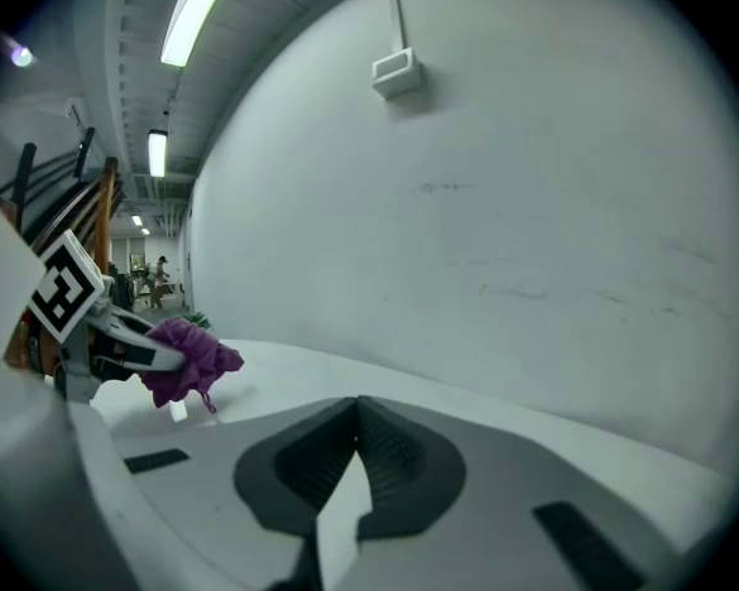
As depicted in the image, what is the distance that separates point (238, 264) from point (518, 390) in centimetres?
103.7

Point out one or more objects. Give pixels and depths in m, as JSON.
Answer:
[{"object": "cloth", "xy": [191, 355], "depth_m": 0.157}]

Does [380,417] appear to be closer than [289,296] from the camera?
Yes

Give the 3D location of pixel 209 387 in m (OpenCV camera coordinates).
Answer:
(-0.188, 0.108, 0.169)

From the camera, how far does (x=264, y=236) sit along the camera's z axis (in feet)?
1.957

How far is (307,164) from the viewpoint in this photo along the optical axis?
17.31 inches

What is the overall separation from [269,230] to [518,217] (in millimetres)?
651

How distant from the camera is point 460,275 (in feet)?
0.893

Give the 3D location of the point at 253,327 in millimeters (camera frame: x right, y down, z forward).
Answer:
(-491, 136, 722)

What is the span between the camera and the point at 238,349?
0.345 meters

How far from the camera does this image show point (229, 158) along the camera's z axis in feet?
2.803

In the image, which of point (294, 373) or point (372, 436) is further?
point (294, 373)

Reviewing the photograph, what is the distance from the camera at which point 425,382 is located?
0.941 ft

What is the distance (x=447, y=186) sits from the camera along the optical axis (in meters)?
0.266

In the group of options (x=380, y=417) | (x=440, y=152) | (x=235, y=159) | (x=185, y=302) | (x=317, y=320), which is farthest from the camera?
(x=185, y=302)

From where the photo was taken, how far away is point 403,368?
0.336 metres

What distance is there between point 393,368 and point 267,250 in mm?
547

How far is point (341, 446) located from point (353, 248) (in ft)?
1.135
